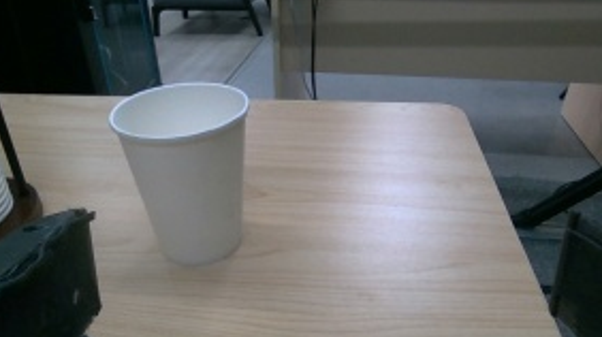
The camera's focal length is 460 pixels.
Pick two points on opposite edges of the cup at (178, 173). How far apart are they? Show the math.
True size ≈ 10.8 cm
Edge pixels: (178, 84), (178, 263)
Size in pixels = 263 - 84 = 179 px
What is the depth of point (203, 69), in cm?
265.0
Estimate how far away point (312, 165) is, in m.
0.377
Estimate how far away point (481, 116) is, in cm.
201.8
